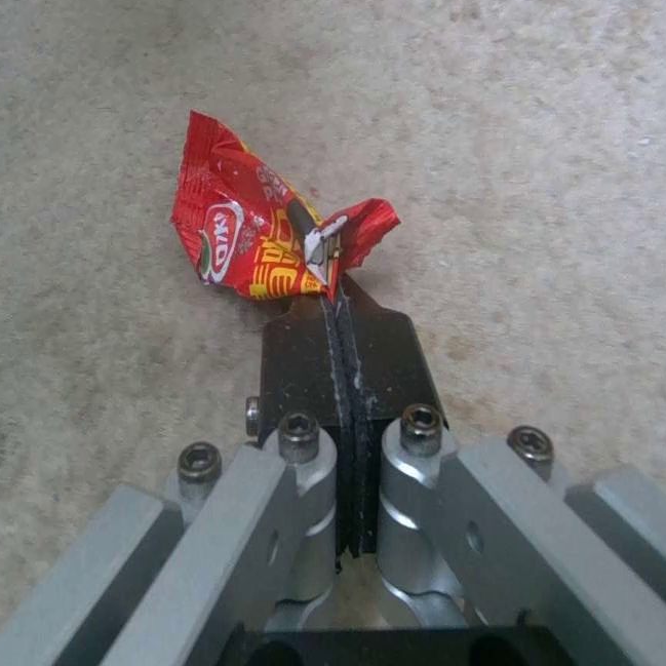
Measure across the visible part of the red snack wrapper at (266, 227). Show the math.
Physical span ≈ 5.0 cm
Opposite edges: (178, 185), (351, 268)
Span in pixels = √((351 − 178)² + (268 − 185)²) = 192 px
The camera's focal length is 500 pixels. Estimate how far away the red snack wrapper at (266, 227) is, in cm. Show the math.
Distance from the camera = focal length × physical span / span in pixels = 500 × 5.0 / 192 = 13.0 cm
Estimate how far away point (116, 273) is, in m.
0.140
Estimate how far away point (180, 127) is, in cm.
16.3
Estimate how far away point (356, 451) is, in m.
0.099
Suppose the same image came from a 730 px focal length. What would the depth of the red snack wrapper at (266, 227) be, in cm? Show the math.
Distance from the camera = focal length × physical span / span in pixels = 730 × 5.0 / 192 = 19.0 cm
